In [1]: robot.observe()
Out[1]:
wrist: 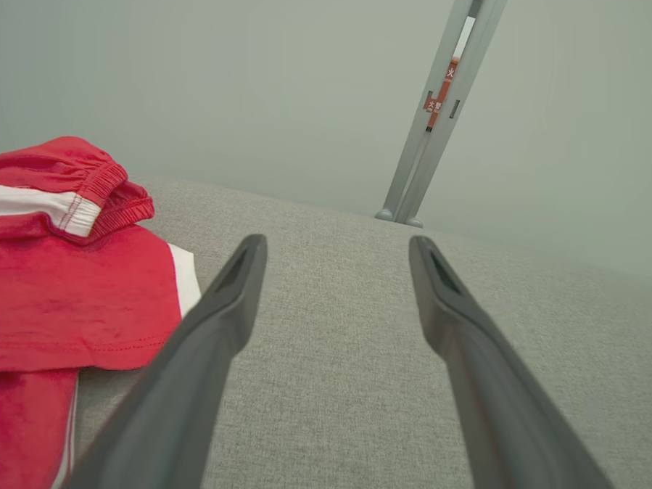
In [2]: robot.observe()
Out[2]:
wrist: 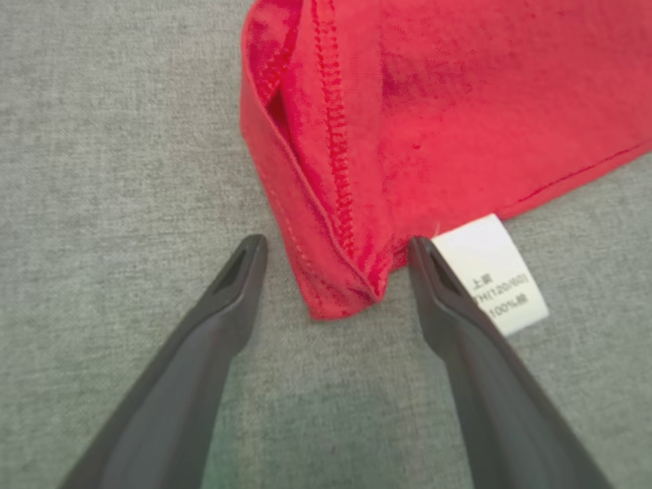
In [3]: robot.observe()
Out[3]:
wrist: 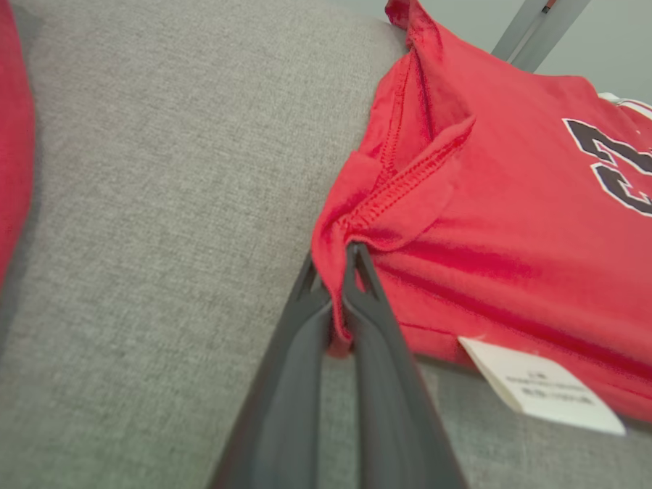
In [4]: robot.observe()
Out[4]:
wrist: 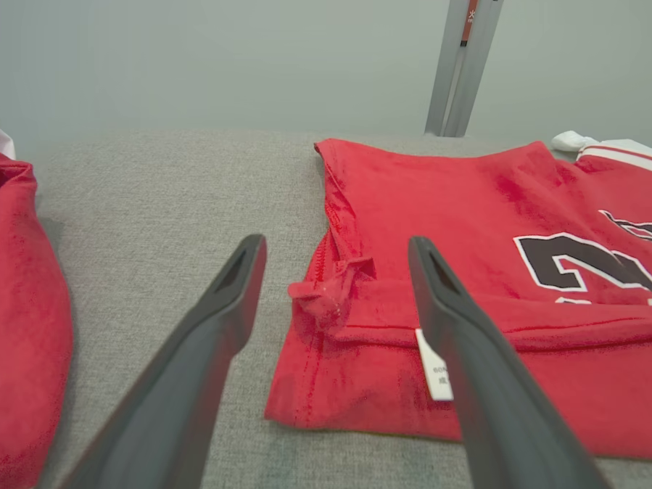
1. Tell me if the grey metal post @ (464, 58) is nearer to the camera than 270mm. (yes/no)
No
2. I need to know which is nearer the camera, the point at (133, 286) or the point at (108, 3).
point at (133, 286)
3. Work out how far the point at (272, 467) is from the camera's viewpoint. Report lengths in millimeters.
136
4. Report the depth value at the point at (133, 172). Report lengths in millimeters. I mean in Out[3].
117
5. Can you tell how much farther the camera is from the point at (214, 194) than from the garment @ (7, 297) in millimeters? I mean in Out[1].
244
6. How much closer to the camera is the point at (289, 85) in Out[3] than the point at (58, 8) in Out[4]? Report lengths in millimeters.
388
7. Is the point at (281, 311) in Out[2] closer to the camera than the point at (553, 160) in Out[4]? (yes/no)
Yes
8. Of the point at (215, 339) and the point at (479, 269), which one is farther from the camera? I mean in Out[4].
point at (479, 269)
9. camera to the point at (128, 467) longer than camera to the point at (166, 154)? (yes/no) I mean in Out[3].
No
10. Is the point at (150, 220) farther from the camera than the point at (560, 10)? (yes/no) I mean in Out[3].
No
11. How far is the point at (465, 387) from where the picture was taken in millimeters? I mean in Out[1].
70
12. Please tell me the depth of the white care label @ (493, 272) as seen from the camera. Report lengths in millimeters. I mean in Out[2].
100
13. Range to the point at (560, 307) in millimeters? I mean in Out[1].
374
